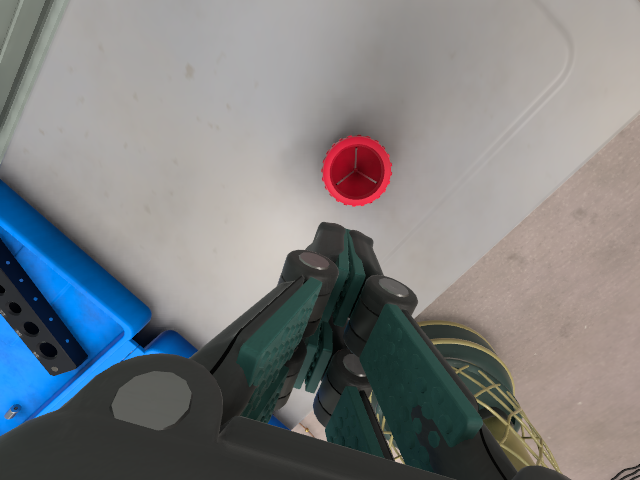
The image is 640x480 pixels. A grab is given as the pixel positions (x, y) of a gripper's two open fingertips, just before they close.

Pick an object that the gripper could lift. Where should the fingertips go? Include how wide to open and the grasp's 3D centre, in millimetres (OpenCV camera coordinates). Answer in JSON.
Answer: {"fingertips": [[317, 191], [393, 141]], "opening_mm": 75, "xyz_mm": [29, -61, 252]}

